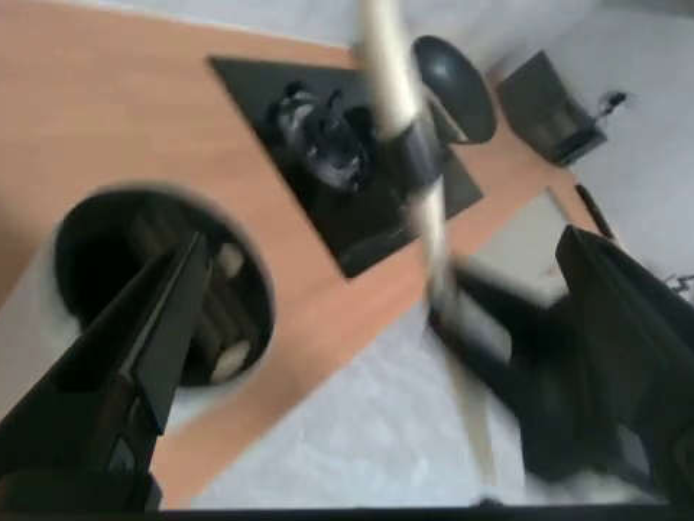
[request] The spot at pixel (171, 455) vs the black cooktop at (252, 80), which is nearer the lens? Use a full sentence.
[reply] Comparing the spot at pixel (171, 455) with the black cooktop at (252, 80), the nearer to the camera is the spot at pixel (171, 455).
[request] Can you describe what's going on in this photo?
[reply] A black gripper holds a blurry, pale stick-like object with a dark band above a wooden counter, with a dark round container, a black cooktop with a pot, and a dark pan nearby.
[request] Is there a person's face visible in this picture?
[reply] No, there is no face in view.
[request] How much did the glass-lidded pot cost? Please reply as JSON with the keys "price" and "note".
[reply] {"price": null, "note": "I can't tell the price from a photo."}
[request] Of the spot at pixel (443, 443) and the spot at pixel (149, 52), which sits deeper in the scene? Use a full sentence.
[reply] Of the spot at pixel (443, 443) and the spot at pixel (149, 52), the more remote from the camera is the spot at pixel (443, 443).
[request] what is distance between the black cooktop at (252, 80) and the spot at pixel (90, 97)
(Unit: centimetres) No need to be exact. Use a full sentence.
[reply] From the black cooktop at (252, 80) to the spot at pixel (90, 97) it is 27 cm.
